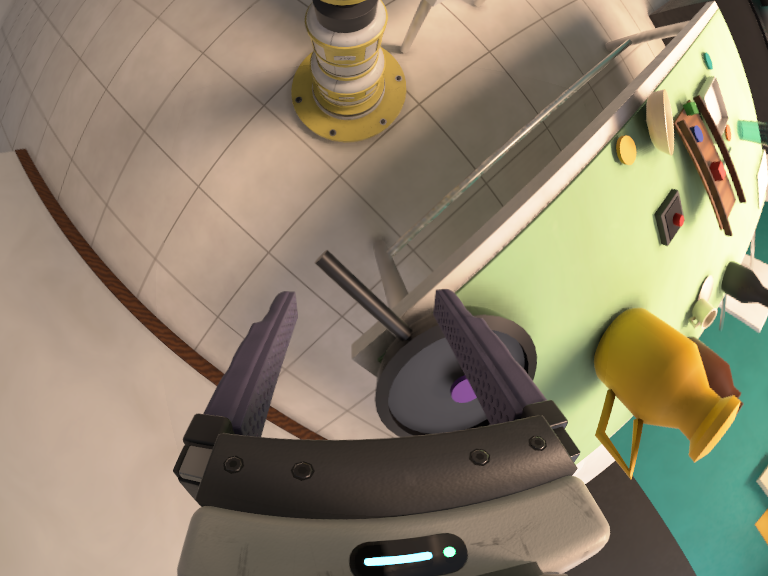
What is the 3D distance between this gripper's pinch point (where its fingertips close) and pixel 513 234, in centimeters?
33.2

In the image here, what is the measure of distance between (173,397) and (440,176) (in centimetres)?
146.9

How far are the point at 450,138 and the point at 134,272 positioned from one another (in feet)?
5.171

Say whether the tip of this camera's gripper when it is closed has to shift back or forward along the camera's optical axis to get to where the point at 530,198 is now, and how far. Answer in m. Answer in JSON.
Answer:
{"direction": "forward", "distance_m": 0.222}

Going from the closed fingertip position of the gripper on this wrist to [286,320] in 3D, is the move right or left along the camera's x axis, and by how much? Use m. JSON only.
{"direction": "left", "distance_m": 0.036}

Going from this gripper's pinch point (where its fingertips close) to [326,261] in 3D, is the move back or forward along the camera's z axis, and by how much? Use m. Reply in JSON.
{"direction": "forward", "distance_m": 0.173}

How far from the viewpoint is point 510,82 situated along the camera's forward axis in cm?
92.6

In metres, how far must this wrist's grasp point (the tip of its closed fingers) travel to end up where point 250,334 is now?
0.072

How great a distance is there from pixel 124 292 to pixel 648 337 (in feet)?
6.352

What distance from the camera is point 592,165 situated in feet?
1.201

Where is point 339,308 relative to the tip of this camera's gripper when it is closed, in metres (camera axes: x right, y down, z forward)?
(-0.182, 0.080, 1.075)

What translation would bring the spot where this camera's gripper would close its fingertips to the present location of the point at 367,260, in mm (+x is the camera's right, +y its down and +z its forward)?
(-57, -121, 1005)

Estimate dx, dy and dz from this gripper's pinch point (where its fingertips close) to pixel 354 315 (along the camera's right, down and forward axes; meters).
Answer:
(-0.119, 0.112, 1.095)

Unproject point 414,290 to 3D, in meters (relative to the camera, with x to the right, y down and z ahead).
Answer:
(0.050, 0.004, 0.469)

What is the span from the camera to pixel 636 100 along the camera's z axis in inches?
12.75

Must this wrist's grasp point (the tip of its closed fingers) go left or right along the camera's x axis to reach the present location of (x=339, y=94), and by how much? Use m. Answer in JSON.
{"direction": "left", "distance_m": 0.110}

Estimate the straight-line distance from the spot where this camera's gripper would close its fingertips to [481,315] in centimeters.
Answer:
26.0

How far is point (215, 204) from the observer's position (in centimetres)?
100.9

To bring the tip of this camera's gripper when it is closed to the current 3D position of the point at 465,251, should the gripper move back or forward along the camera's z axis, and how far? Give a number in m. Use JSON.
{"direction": "forward", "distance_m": 0.263}

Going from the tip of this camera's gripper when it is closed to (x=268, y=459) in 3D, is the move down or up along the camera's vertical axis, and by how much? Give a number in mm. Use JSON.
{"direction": "down", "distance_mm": 27}
